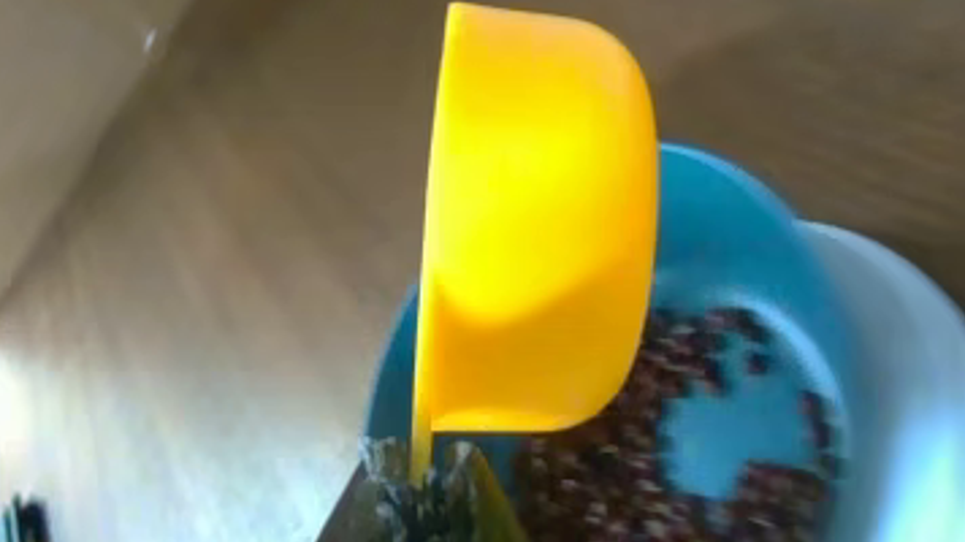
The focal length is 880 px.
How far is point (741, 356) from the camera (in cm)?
28.5
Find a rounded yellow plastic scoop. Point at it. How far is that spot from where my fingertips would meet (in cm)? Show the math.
Where the fingertips would meet: pixel (435, 486), depth ≈ 9.5 cm
Rounded yellow plastic scoop: pixel (538, 245), depth ≈ 10.4 cm
Ahead = object depth - fingertip depth = 10.4 - 9.5 = 0.9 cm
Right of the fingertips ≈ 1.2 cm
Down from the fingertips ≈ -2.5 cm
Distance = √(ahead² + right² + down²) = √(0.9² + 1.2² + (-2.5)²) = 2.9 cm
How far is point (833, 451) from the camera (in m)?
0.252
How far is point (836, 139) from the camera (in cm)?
33.9
